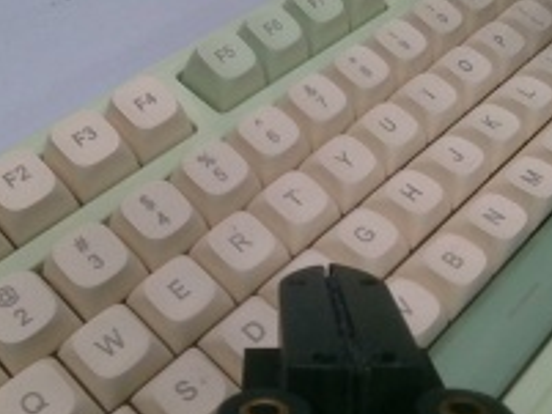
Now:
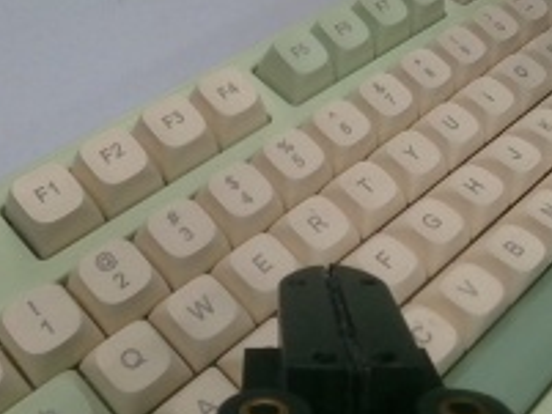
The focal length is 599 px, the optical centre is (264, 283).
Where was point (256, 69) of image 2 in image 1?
[182, 76]
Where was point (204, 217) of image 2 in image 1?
[115, 242]
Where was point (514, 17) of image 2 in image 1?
[458, 7]
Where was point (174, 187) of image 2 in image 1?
[87, 210]
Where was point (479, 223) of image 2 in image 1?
[416, 233]
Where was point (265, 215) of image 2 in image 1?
[183, 236]
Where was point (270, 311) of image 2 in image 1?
[188, 341]
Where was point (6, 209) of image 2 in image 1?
out of view
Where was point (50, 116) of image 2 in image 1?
out of view
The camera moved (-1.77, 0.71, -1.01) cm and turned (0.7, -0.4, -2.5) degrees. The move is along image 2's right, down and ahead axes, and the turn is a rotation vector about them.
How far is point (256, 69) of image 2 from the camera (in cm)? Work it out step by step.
Same point in image 1: (182, 76)
Lens distortion: small
With the camera's turn undone = (182, 76) rotated by (-0.7, 0.4, 2.5) degrees = (195, 81)
Shift in x = 195 - 256 = -61 px
Pixels from centre = 195 - 264 = -69 px
Depth = (focal length * move right - pixels from centre * move ahead) / shift = (599 * (-1.77) - (-69) * (-1.01)) / (-61) = (-1060.23 - 69.69) / (-61) = -1129.92 / (-61) = 18.5 cm
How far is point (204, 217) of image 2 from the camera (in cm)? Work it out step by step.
Same point in image 1: (115, 242)
Lens distortion: small
With the camera's turn undone = (115, 242) rotated by (-0.7, 0.4, 2.5) degrees = (121, 243)
Shift in x = 121 - 204 = -83 px
Pixels from centre = 121 - 264 = -143 px
Depth = (focal length * move right - pixels from centre * move ahead) / shift = (599 * (-1.77) - (-143) * (-1.01)) / (-83) = (-1060.23 - 144.43) / (-83) = -1204.66 / (-83) = 14.5 cm
